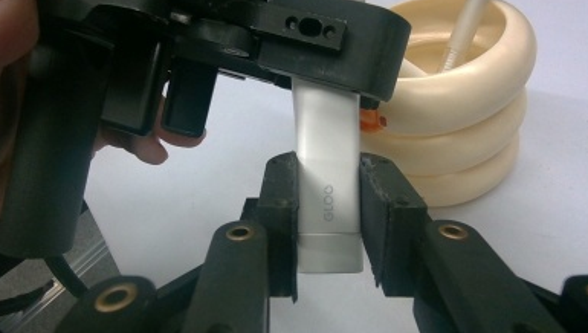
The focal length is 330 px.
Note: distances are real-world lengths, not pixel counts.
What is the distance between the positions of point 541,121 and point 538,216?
0.256 ft

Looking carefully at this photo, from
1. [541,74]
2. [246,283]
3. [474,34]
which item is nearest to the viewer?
[246,283]

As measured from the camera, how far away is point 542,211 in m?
0.188

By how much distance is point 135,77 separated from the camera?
11.5 cm

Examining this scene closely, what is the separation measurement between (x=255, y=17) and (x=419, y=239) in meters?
0.058

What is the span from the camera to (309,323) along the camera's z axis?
0.195m

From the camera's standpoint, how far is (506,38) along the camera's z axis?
14.6cm

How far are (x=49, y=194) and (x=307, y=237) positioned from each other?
0.104m

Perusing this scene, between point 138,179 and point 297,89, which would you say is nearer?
point 297,89

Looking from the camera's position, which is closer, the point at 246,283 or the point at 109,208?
the point at 246,283

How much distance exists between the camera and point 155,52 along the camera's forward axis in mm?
112

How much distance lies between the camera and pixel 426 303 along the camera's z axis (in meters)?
0.066

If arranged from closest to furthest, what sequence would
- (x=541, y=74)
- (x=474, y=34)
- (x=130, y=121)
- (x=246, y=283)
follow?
(x=246, y=283) < (x=130, y=121) < (x=474, y=34) < (x=541, y=74)

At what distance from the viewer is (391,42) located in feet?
0.245

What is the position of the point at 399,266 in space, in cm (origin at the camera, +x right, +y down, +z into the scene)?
(2.3, 2.1, 7.1)

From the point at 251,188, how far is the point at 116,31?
7.28 inches

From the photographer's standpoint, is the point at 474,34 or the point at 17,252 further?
the point at 474,34

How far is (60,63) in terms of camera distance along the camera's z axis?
0.119 meters

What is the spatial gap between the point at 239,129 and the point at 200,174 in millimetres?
63

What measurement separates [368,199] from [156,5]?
0.232 feet

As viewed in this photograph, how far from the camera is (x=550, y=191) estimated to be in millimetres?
194

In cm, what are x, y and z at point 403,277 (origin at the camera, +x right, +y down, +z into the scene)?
(2.4, 2.4, 7.2)

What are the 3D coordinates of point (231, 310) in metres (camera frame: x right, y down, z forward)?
(-0.009, 0.021, 0.049)
